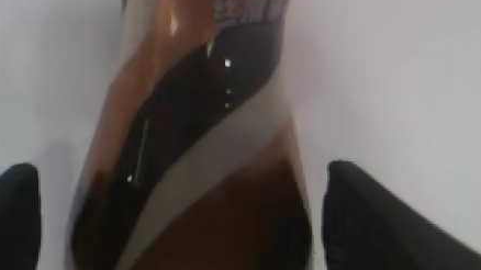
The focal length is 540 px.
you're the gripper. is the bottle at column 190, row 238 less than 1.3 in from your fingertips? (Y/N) Y
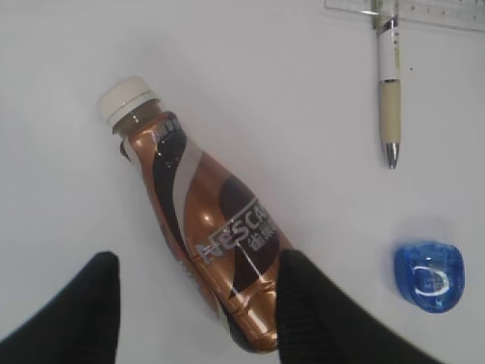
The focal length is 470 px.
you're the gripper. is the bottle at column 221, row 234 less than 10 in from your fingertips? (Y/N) Y
